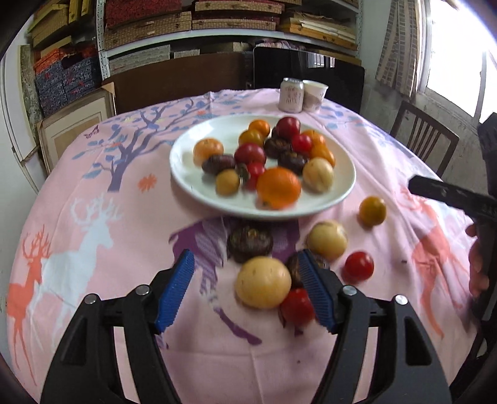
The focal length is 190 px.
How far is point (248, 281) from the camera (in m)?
0.129
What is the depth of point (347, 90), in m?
1.162
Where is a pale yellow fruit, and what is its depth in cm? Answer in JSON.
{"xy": [263, 282], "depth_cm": 12.7}
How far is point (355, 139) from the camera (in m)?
0.366
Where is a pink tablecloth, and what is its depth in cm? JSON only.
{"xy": [93, 249], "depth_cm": 16.6}
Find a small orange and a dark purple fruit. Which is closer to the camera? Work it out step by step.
Small orange: pixel (372, 210), depth ~ 19.0 cm
Dark purple fruit: pixel (250, 243), depth ~ 16.6 cm
Compare the depths: 16.6 < 19.0
Answer: dark purple fruit
